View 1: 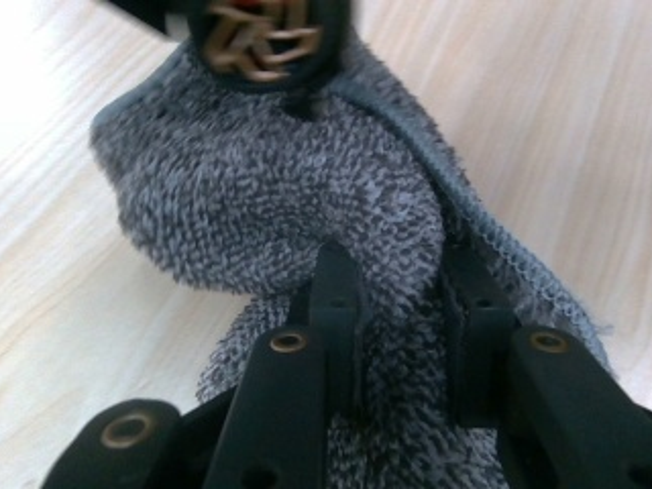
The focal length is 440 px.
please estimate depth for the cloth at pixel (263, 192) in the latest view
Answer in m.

Around 0.088 metres.

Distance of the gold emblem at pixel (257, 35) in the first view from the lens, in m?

The gold emblem at pixel (257, 35) in the first view sits about 0.066 metres away.

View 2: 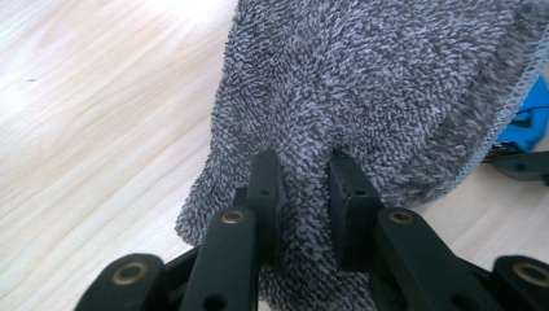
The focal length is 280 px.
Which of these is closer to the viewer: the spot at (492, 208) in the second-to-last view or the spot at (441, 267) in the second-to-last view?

It looks like the spot at (441, 267) in the second-to-last view is nearer.

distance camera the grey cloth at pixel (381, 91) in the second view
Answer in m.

0.099 metres or so.

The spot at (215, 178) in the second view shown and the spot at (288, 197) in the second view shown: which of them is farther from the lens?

Farther: the spot at (215, 178) in the second view shown

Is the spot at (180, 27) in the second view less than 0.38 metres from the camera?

yes

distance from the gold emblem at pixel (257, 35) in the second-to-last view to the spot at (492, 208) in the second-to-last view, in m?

Around 0.145 metres.

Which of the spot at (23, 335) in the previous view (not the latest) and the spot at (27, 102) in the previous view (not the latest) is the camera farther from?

The spot at (27, 102) in the previous view (not the latest) is the farther one.

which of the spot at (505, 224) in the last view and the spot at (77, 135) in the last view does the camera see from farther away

My answer is the spot at (77, 135) in the last view.

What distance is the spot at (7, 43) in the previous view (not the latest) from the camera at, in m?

About 0.202 metres from the camera.

